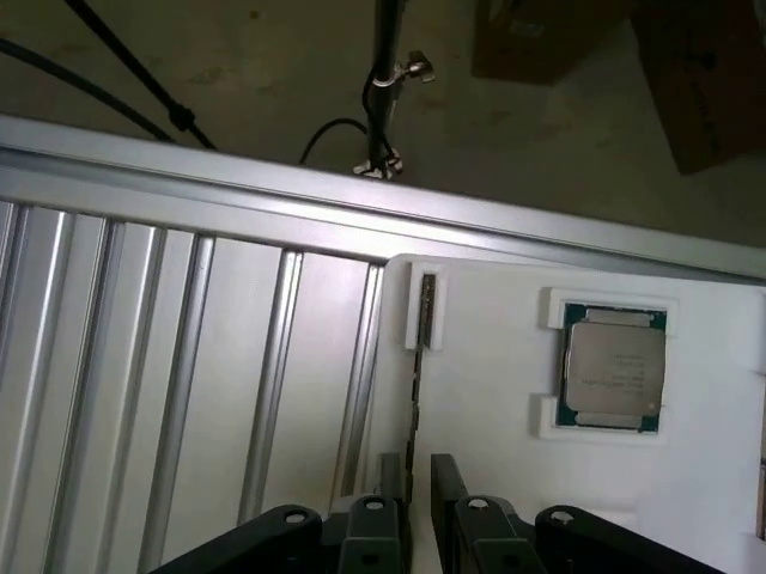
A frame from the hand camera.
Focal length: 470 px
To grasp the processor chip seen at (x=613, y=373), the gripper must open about 4.3 cm.
